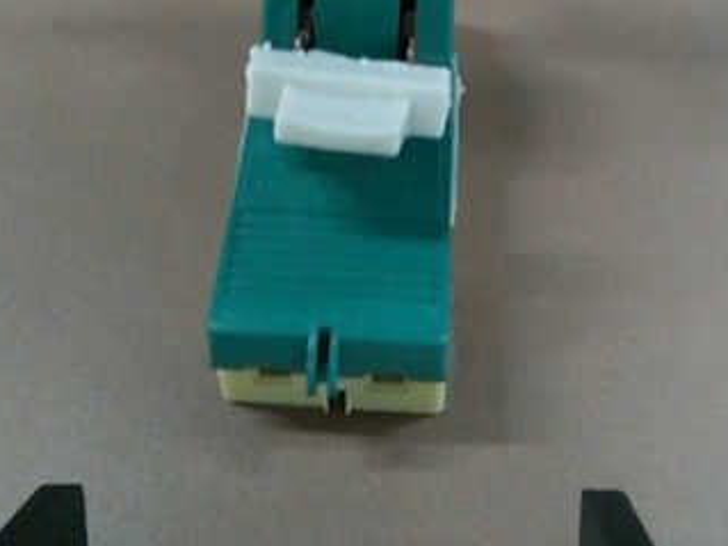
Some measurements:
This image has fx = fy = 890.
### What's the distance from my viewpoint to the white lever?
Seen from the camera, the white lever lies at a depth of 15.9 cm.

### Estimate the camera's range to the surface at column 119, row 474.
The estimated depth of the surface at column 119, row 474 from the camera is 17.2 cm.

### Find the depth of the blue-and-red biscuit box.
I can't spot any blue-and-red biscuit box.

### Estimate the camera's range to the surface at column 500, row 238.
The z-distance from the camera to the surface at column 500, row 238 is 20.2 cm.

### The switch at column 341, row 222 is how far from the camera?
The distance from the camera to the switch at column 341, row 222 comes out to 16.7 cm.

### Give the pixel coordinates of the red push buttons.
I can't find the red push buttons in this picture.

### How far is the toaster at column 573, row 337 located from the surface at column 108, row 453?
I don't see the toaster anywhere in the frame.

